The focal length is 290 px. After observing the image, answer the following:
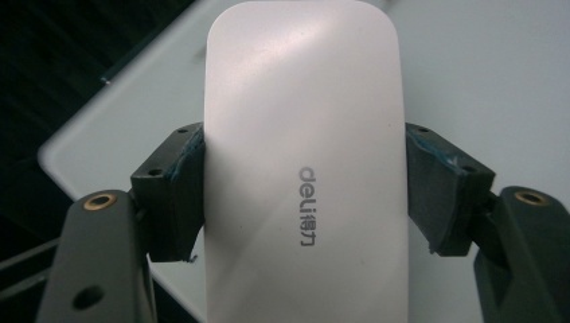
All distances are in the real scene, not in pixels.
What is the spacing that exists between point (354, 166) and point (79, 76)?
6.036ft

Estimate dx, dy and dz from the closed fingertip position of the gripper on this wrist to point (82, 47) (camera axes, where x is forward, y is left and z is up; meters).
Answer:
(1.371, 1.040, 0.578)

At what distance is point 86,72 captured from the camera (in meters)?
1.514

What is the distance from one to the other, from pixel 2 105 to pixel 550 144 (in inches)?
80.03

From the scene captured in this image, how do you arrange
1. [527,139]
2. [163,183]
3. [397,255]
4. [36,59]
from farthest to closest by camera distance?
[36,59], [527,139], [397,255], [163,183]

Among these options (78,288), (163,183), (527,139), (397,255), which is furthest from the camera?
(527,139)

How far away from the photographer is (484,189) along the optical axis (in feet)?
0.236

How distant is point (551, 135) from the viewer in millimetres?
288

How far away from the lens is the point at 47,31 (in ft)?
4.615

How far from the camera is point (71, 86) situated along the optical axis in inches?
59.43

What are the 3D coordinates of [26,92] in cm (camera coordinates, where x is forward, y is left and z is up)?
(145.0, 129.7, 34.9)

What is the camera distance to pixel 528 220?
0.063 meters

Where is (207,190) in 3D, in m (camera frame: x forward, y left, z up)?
(0.099, 0.026, -0.010)

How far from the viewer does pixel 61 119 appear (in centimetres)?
153.1

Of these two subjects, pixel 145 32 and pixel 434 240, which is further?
pixel 145 32

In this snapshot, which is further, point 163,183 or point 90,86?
point 90,86

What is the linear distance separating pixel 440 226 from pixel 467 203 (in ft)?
0.033

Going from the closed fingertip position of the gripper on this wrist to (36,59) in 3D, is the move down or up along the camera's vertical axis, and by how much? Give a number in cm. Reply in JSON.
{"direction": "up", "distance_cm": 49.7}

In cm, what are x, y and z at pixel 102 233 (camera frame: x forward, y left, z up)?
(6.2, 3.9, -1.5)

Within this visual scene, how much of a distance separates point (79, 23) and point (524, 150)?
184.2cm

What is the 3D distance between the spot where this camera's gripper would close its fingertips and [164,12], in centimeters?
178.9

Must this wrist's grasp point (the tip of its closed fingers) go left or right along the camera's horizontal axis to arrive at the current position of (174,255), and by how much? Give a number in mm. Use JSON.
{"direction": "left", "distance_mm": 35}

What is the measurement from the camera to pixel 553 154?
273 millimetres

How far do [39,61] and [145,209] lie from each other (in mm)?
1867

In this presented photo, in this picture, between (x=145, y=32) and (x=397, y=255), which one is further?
(x=145, y=32)

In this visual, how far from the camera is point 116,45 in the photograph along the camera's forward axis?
5.006 feet
